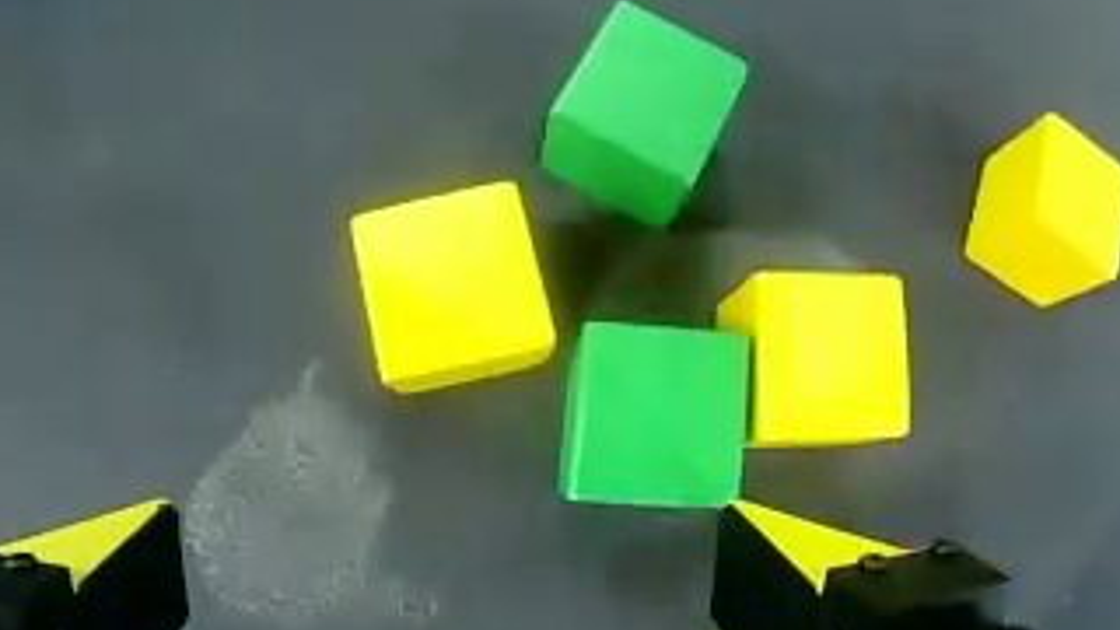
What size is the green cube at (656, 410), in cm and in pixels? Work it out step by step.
Actual span ≈ 2.9 cm
Endpoints: (650, 504), (663, 326)
Apparent span = sqrt((663 - 650)^2 + (504 - 326)^2) = 178 px
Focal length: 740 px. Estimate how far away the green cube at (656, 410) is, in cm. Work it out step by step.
Distance = focal length * actual span / apparent span = 740 * 2.9 / 178 = 12.1 cm
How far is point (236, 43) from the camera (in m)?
0.170
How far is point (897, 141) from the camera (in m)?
0.154
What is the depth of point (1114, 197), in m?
0.117
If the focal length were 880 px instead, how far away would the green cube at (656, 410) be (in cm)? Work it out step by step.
Distance = focal length * actual span / apparent span = 880 * 2.9 / 178 = 14.3 cm
